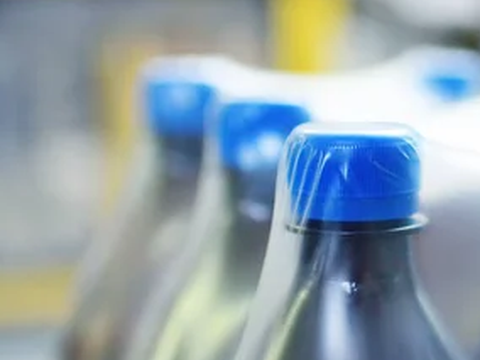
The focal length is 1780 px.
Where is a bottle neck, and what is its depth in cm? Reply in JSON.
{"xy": [359, 252], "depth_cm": 39.5}
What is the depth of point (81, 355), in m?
0.568
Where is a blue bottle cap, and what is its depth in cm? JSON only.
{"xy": [352, 173], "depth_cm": 38.8}
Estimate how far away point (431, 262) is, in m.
0.465
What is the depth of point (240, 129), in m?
0.454
